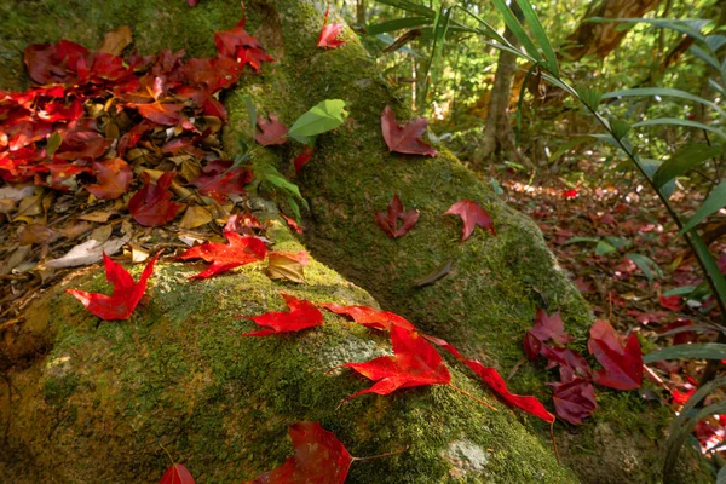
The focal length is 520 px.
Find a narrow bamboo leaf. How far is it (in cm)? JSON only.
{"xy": [663, 94], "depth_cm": 54.2}
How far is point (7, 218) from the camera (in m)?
0.612
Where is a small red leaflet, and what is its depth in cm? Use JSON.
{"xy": [403, 366], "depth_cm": 41.5}
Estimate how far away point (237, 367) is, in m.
0.454
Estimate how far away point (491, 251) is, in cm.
70.9
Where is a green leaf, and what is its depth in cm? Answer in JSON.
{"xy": [684, 161], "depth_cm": 51.7}
